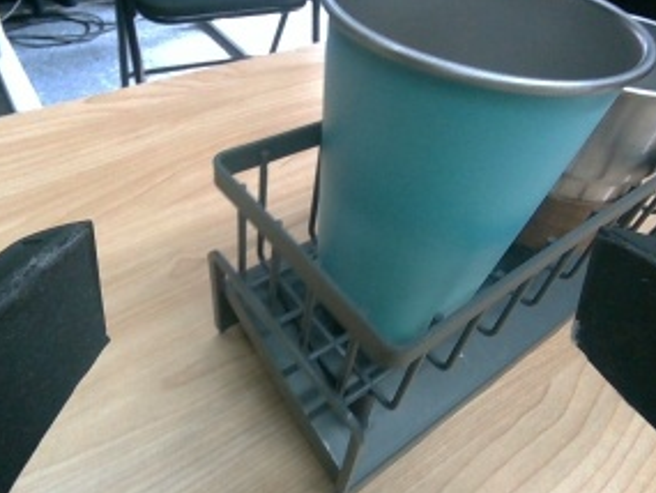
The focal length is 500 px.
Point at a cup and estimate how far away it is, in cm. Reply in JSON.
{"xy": [477, 104], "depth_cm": 10.6}
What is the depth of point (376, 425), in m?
0.194
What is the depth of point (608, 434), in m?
0.215
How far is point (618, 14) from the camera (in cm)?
13.5
